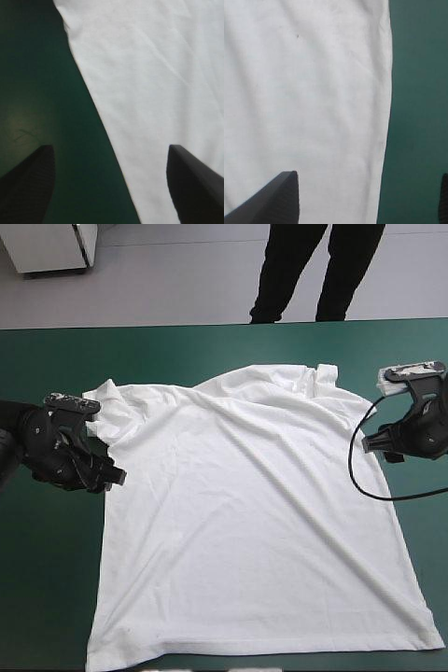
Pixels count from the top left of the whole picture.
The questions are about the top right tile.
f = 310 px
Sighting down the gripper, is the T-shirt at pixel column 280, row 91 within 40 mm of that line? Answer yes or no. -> no
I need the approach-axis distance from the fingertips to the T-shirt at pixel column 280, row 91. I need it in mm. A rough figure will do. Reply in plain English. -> The remaining forward travel before the fingers are even with the T-shirt at pixel column 280, row 91 is 155 mm.
